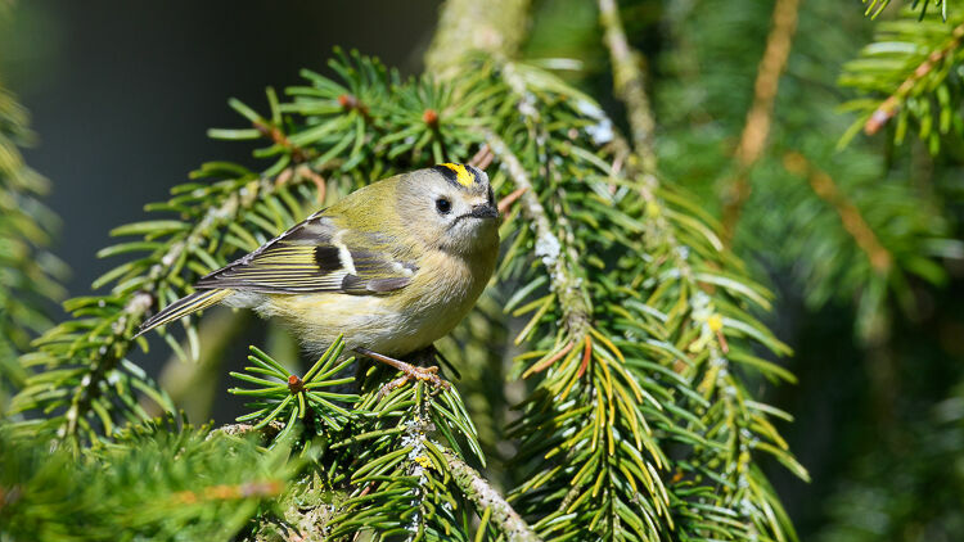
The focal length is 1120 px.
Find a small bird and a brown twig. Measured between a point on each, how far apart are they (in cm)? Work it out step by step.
Small bird: at (369, 269), depth ~ 26.9 cm
Brown twig: at (841, 208), depth ~ 26.3 cm
Difference in the image plane ~ 11.3 cm
Depth difference = 26.9 - 26.3 = 0.6 cm
Straight-line distance = sqrt(difference in the image plane**2 + depth difference**2) = sqrt(11.3**2 + 0.6**2) = 11.3 cm
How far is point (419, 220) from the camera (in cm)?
27.1
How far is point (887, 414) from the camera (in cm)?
28.7
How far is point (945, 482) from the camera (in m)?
0.263
